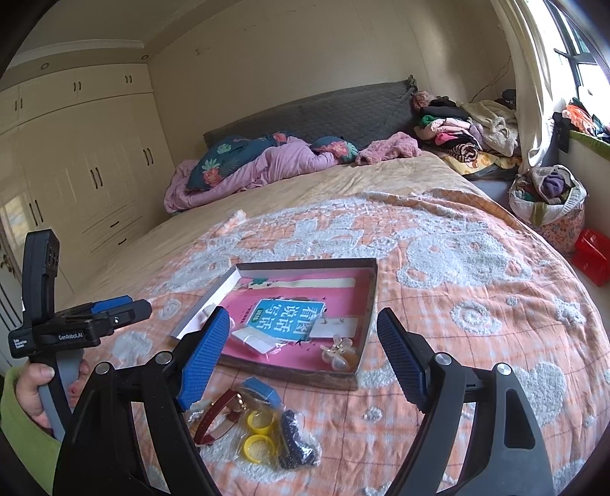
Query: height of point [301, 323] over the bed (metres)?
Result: 0.000m
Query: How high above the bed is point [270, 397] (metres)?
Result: 0.023m
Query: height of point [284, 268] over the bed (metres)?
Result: 0.020m
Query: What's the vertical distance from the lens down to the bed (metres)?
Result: 0.250m
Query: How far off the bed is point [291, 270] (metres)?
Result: 0.015m
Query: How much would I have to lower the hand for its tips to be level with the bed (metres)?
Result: 0.160m
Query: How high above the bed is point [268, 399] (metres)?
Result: 0.023m
